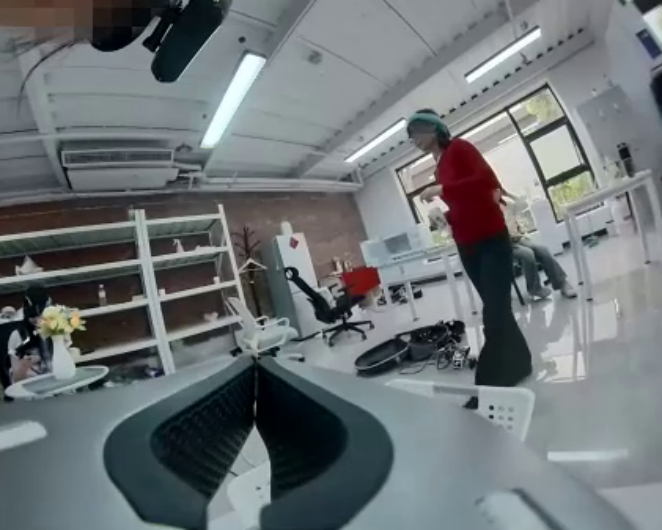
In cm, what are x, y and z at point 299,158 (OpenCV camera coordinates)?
(-50.4, -192.8, 402.9)

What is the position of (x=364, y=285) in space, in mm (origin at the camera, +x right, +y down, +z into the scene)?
(562, 346, 4155)

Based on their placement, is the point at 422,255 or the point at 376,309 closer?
the point at 422,255

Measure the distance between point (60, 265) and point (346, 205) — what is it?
5434mm

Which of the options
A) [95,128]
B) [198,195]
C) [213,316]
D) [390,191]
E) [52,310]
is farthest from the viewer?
[390,191]

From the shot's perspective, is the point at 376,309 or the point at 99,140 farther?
the point at 376,309

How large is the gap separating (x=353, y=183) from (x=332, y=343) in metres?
3.730

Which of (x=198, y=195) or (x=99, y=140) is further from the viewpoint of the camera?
(x=198, y=195)

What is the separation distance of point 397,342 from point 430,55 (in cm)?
325.6

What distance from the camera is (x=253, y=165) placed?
12.180ft

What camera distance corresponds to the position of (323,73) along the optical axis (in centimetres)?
220.0

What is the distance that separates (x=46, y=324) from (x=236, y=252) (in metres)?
2.886

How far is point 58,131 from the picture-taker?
1.135m

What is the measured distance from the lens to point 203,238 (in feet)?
9.873

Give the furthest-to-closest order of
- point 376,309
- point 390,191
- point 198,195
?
point 390,191, point 376,309, point 198,195

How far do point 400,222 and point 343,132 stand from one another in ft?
8.269

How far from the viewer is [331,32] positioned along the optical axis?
5.492 ft

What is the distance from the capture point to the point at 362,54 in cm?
208.9

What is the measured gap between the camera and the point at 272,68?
1.872 metres

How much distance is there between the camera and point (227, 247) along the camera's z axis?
2.640m

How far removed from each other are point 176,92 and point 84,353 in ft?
9.064

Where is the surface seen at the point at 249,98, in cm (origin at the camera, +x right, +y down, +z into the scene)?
(-81.6, -186.0, 216.0)

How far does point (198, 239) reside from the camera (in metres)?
2.956
